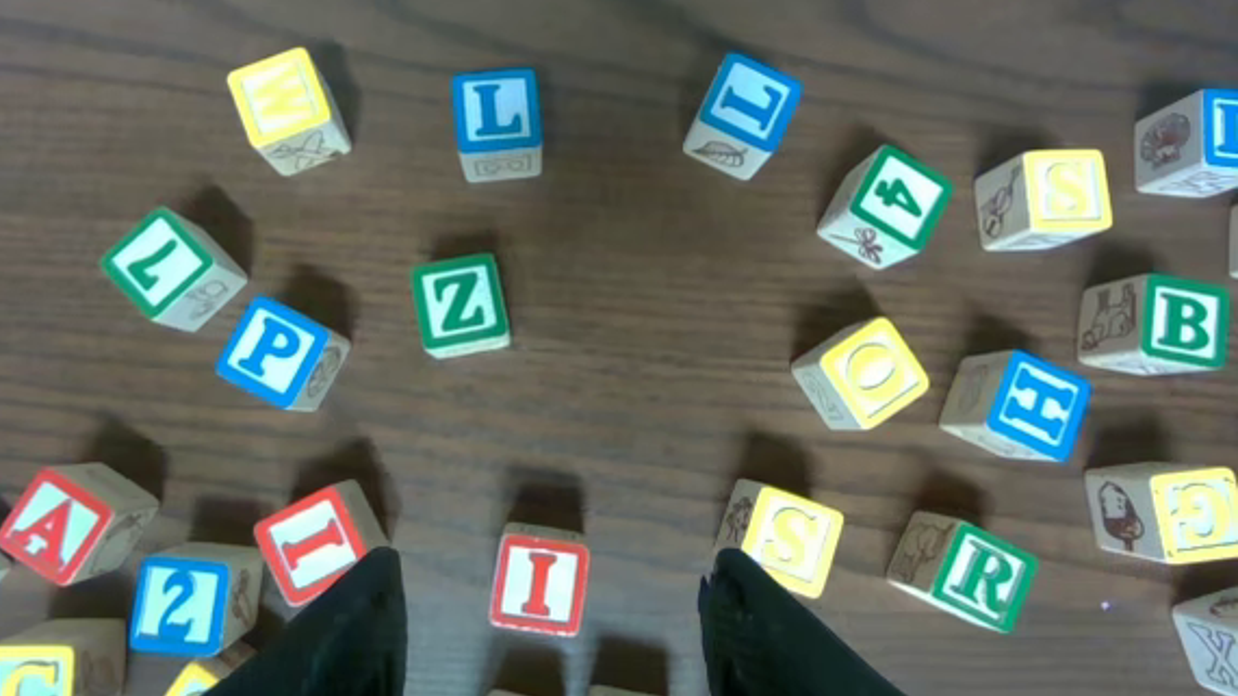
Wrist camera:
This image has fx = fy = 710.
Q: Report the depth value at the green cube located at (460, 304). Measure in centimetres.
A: 24.2 centimetres
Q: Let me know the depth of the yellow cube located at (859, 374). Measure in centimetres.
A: 24.2 centimetres
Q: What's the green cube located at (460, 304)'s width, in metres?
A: 0.029 metres
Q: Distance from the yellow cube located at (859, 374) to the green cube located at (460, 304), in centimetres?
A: 13.9 centimetres
